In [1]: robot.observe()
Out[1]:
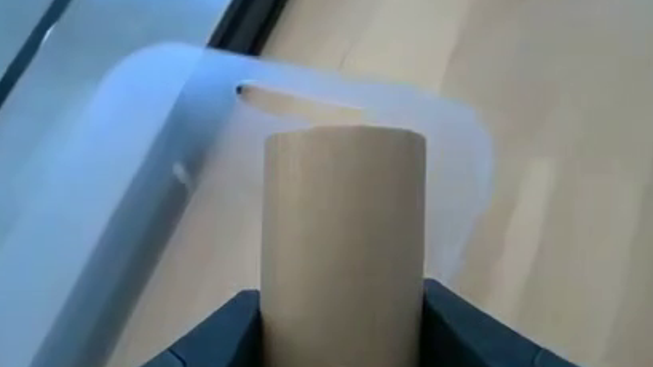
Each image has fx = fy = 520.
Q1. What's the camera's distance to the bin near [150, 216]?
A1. Depth: 23.5 cm.

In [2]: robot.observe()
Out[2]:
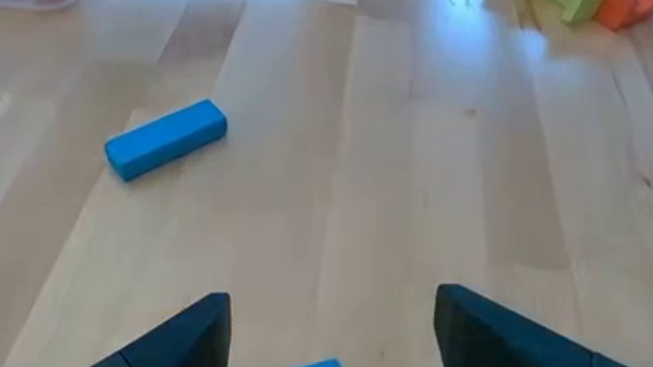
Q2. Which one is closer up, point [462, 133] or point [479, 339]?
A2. That's point [479, 339].

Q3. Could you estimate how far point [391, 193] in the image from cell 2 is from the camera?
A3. Approximately 32.8 cm.

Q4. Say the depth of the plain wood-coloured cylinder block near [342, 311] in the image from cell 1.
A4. About 8.4 cm from the camera.

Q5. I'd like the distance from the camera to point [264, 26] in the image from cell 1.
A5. Point [264, 26] in the image from cell 1 sits about 29.2 cm away.

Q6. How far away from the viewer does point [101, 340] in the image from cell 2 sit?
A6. Around 23.8 cm.

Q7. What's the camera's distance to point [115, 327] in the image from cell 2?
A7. Close to 24.3 cm.

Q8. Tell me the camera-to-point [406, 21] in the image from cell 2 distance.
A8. It's 45.6 cm away.

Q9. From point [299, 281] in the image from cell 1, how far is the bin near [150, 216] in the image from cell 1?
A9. Around 16.8 cm, point to point.

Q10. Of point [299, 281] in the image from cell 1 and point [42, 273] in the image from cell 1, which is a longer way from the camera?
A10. It's point [42, 273] in the image from cell 1.

